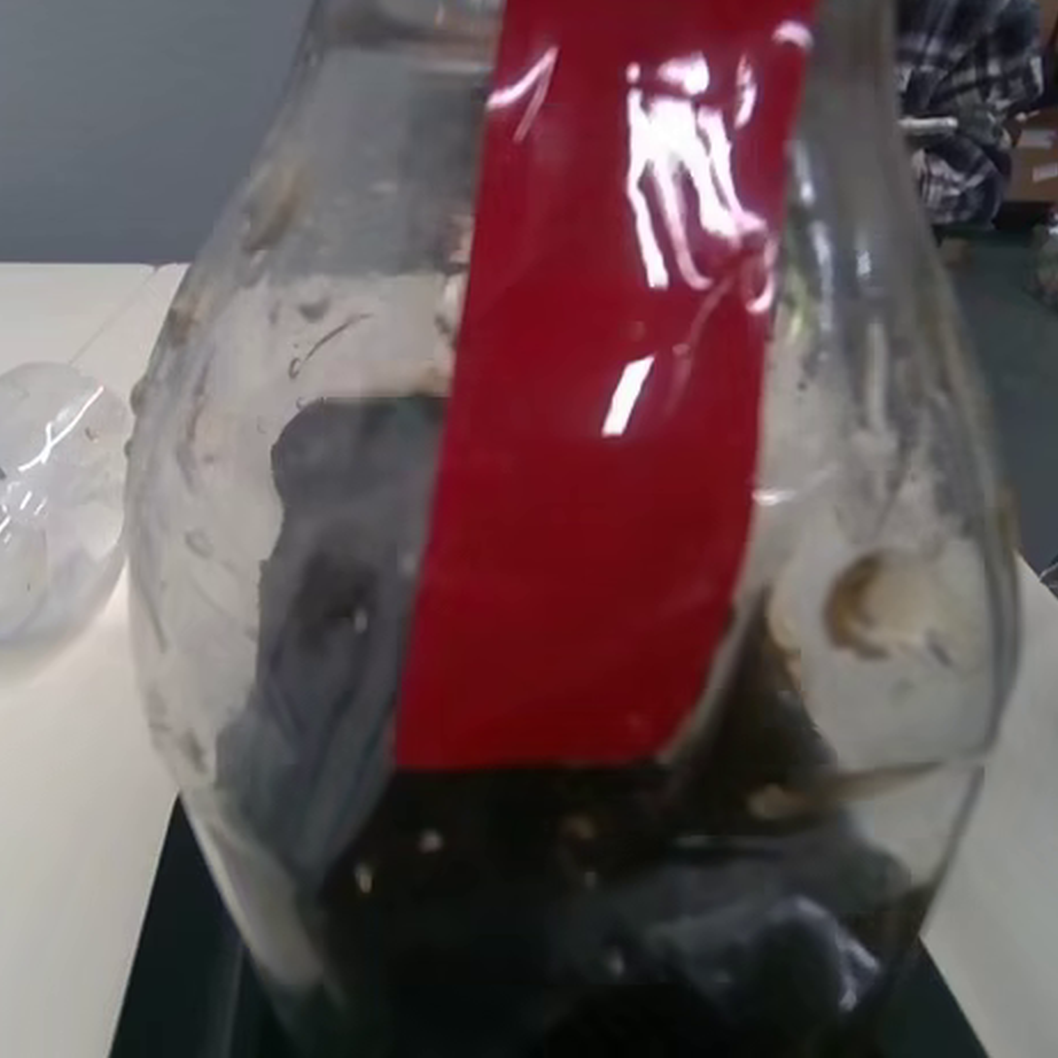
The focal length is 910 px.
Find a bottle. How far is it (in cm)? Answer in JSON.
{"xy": [572, 730], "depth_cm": 6.4}
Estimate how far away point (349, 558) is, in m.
0.068
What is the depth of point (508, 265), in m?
0.064
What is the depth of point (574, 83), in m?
0.062
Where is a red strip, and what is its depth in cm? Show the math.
Position in the image: (593, 501)
Endpoints: (459, 339), (761, 384)
Size in pixels = √((761 - 459)² + (384 - 339)²) = 305 px
Actual size ≈ 2.2 cm
Distance from the camera = focal length × actual size / size in pixels = 910 × 2.2 / 305 = 6.6 cm
